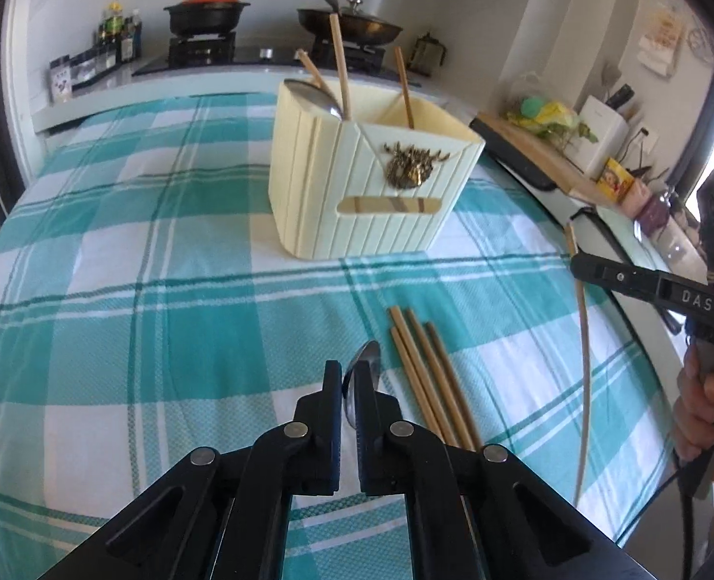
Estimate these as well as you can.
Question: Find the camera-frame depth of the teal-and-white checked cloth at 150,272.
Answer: Close to 0.205 metres.

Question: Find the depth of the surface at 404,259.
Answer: Close to 0.287 metres.

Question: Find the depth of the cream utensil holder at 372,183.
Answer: Close to 0.210 metres.

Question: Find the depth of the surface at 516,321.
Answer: Close to 0.275 metres.

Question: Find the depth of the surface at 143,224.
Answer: Close to 0.233 metres.

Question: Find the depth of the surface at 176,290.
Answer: Close to 0.203 metres.

